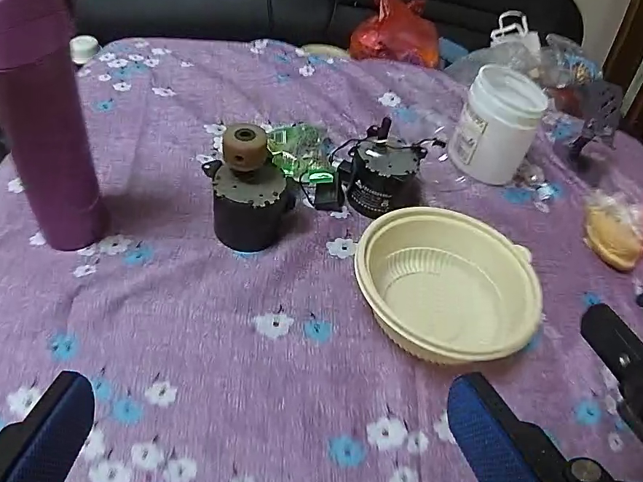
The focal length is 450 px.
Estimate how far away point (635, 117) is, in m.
1.097
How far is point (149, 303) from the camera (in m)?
0.324
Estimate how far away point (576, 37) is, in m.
1.156
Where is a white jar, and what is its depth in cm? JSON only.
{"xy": [505, 106], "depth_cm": 37.4}
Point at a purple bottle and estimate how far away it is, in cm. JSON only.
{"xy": [20, 28], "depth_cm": 20.7}
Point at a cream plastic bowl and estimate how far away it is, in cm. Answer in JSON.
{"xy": [448, 287], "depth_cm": 35.6}
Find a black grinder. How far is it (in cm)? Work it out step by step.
Position in the image: (250, 188)
Opposite edges: (238, 124), (261, 250)
Apparent size = √((261 − 238)² + (250 − 124)²) = 128 px
Actual size ≈ 10.1 cm
Depth = focal length × actual size / apparent size = 450 × 10.1 / 128 = 35.5 cm
